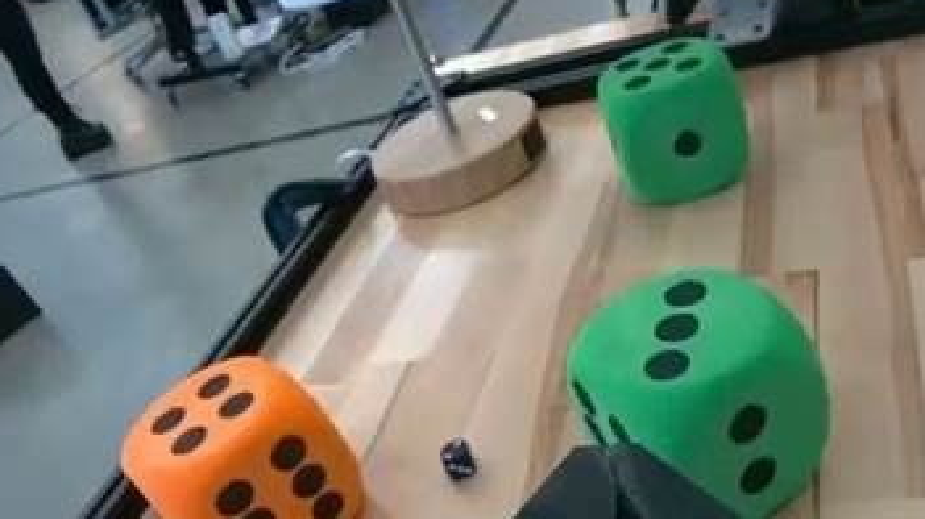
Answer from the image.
### Would a person carrying the bright green die at 697,380 over to the orange-red die at 241,464 have to move it toward the right or the left side of the photo?
left

### Using the orange-red die at 241,464 as the anchor, which vertical direction in the image is the bright green die at 697,380? Answer up or down.
up

